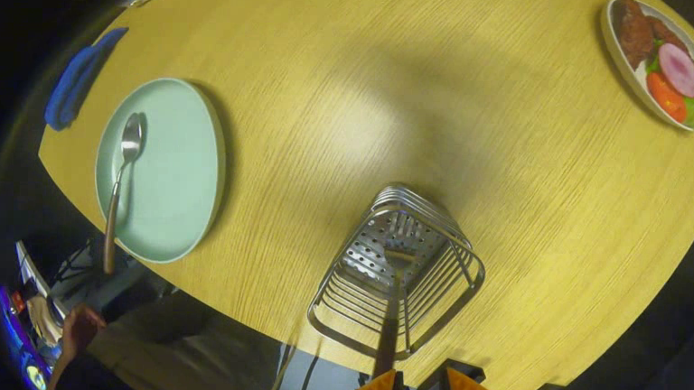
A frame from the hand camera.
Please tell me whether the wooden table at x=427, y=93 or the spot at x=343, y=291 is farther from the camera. the spot at x=343, y=291
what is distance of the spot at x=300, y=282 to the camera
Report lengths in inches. 10.3in
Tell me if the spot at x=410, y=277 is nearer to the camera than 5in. no
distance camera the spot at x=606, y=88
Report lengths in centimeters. 17.7cm
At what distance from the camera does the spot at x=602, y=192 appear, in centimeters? 19.5cm
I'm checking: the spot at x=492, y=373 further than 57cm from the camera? no
